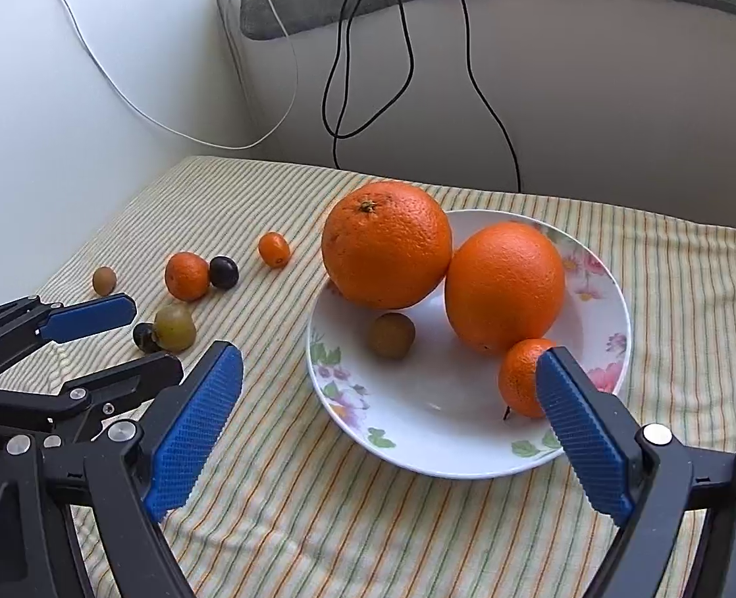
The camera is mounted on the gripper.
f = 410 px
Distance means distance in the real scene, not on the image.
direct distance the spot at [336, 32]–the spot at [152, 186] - 306 mm
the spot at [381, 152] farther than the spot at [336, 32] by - 103 mm
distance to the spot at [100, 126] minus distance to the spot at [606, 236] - 109 mm
